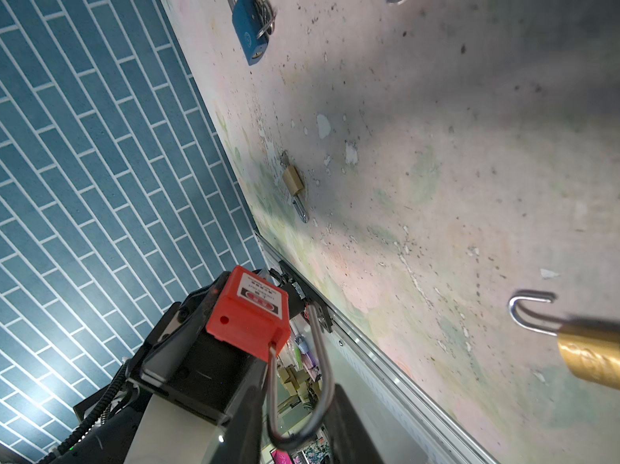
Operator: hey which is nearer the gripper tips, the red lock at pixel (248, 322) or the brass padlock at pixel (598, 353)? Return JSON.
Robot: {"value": "red lock"}
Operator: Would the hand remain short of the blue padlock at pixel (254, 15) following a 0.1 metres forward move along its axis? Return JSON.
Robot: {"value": true}
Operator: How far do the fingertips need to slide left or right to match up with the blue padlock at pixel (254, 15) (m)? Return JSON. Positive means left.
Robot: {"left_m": 0.026}
